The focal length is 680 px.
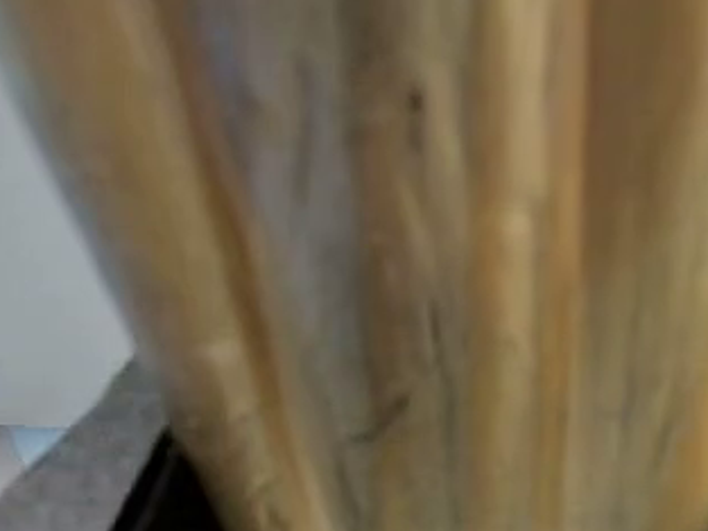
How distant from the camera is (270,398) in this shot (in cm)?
5.9

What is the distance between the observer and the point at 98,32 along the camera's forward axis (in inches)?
1.91

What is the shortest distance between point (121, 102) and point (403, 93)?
0.066 feet

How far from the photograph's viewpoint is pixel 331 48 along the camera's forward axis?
0.046 metres

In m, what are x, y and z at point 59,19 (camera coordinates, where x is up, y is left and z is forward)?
(0.017, 0.019, 0.049)

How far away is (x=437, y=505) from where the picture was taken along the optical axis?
6.0cm

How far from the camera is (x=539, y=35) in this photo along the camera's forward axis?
0.043 meters

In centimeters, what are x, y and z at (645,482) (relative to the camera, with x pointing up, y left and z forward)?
(-1.8, -2.5, 5.6)

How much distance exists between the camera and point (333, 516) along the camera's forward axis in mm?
63

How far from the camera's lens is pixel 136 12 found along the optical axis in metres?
0.048

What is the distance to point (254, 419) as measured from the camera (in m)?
0.060

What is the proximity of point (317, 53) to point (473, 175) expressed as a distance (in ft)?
0.045

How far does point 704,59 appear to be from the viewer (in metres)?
0.042

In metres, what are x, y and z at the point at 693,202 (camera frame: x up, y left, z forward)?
(0.005, -0.025, 0.047)
